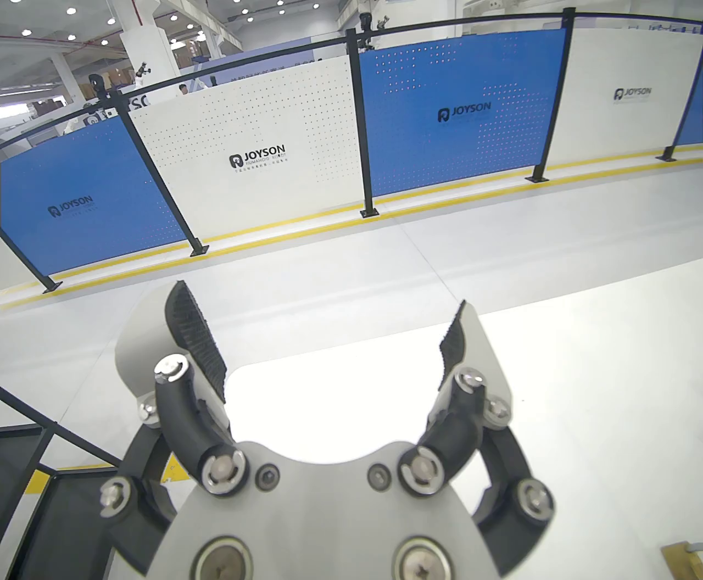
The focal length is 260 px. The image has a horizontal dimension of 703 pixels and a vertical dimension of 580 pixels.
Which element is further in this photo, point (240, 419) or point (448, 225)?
point (448, 225)

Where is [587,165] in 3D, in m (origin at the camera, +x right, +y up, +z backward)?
(2.134, 1.065, -2.036)

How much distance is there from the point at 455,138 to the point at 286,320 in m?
1.761

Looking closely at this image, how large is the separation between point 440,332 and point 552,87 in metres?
2.376

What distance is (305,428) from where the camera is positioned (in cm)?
36.7

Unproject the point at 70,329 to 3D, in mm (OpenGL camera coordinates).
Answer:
(-1801, -253, -1699)

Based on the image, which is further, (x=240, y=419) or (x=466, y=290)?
(x=466, y=290)

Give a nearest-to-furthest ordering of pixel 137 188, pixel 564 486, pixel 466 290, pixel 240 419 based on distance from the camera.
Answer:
pixel 564 486
pixel 240 419
pixel 466 290
pixel 137 188

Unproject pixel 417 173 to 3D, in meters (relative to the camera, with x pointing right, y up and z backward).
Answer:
(0.653, 0.916, -1.994)

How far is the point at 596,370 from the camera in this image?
1.131ft

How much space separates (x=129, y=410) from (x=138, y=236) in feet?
4.864

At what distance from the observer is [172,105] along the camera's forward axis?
155.0cm

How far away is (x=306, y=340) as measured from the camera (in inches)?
51.26

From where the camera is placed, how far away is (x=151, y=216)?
6.480 feet

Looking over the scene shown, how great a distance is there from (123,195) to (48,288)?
119.1 cm

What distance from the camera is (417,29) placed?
1.459 metres

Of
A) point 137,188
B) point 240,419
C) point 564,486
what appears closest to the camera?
point 564,486

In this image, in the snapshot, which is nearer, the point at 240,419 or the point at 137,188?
the point at 240,419

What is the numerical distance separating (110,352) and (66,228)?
1255 millimetres

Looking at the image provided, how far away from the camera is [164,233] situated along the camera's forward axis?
6.811 feet

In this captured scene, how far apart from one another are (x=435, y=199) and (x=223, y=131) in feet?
5.256

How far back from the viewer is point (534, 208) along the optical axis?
1748mm

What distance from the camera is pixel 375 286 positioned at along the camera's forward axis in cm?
148.2
